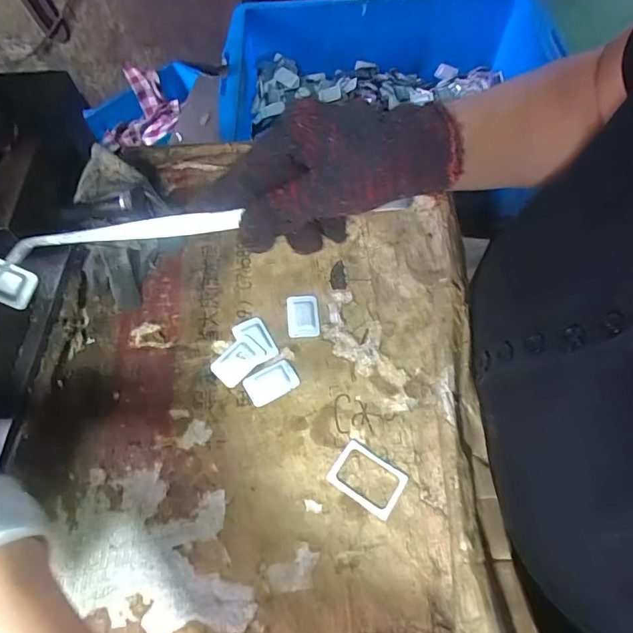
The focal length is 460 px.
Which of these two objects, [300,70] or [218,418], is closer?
[218,418]

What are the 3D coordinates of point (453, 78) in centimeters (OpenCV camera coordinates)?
(24.9, -43.4, 84.2)

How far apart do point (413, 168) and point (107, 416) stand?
286 mm

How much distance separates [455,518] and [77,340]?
0.313 metres

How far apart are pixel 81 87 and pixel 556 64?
1660mm

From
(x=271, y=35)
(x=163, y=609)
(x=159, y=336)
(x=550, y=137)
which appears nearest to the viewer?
(x=163, y=609)

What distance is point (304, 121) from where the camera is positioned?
0.892 feet

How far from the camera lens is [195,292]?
397 mm

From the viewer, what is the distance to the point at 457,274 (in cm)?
37.5

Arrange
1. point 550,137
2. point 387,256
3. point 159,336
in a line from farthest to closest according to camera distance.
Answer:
point 387,256
point 159,336
point 550,137

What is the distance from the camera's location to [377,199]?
0.291m

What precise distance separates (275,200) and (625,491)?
0.237 m

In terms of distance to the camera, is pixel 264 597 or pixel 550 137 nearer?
pixel 264 597

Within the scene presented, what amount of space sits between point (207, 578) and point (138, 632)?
5.0cm

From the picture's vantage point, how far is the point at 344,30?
2.550ft

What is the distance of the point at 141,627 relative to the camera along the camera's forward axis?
28.4 centimetres

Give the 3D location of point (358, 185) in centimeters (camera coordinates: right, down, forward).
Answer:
(2.5, -7.9, 27.9)

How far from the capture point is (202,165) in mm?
447

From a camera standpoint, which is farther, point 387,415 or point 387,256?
point 387,256

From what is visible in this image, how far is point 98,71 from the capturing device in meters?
1.523

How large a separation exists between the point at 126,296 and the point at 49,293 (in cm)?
6.6

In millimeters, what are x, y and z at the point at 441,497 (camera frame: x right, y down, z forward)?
(86, 126, 321)

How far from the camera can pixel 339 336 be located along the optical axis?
15.12 inches
